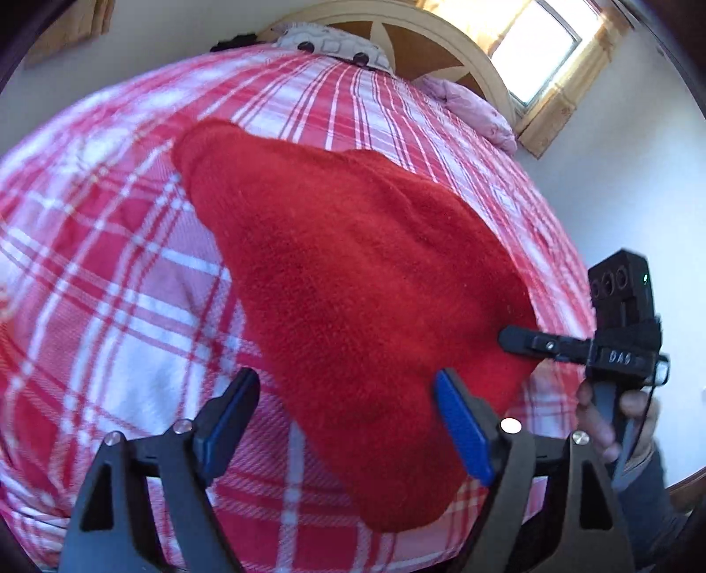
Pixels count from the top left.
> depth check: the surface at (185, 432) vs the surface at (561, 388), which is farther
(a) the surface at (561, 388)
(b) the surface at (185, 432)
(a) the surface at (561, 388)
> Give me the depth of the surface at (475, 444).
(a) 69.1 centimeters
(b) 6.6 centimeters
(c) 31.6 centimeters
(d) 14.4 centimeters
(b) 6.6 centimeters
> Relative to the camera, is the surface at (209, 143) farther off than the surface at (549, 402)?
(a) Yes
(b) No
(b) No
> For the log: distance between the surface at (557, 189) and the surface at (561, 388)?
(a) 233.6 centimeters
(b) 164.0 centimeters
(a) 233.6 centimeters
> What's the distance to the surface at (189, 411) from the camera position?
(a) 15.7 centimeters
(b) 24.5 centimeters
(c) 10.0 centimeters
(c) 10.0 centimeters
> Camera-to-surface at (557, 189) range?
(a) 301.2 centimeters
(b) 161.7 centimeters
(b) 161.7 centimeters
